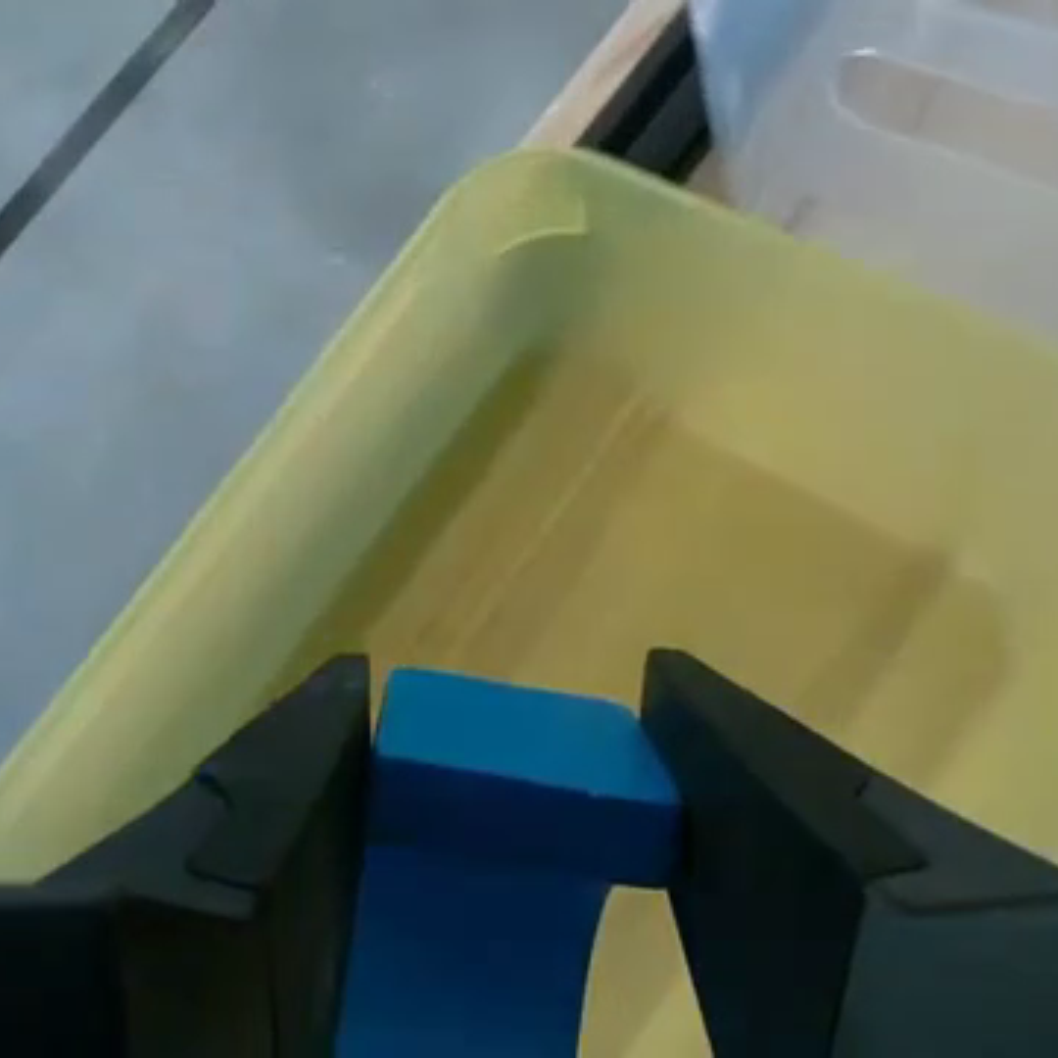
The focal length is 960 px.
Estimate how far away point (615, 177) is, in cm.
15.7
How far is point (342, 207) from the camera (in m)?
1.400
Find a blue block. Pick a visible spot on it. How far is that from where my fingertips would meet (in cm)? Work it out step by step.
Where the fingertips would meet: pixel (511, 704), depth ~ 11.0 cm
Blue block: pixel (518, 774), depth ~ 8.6 cm
Forward = object depth - fingertip depth = 8.6 - 11.0 = -2.4 cm
Right of the fingertips ~ -0.2 cm
Down from the fingertips ~ 0.2 cm
Straight-line distance = sqrt(forward**2 + right**2 + down**2) = sqrt((-2.4)**2 + (-0.2)**2 + 0.2**2) = 2.4 cm
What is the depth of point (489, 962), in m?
0.095
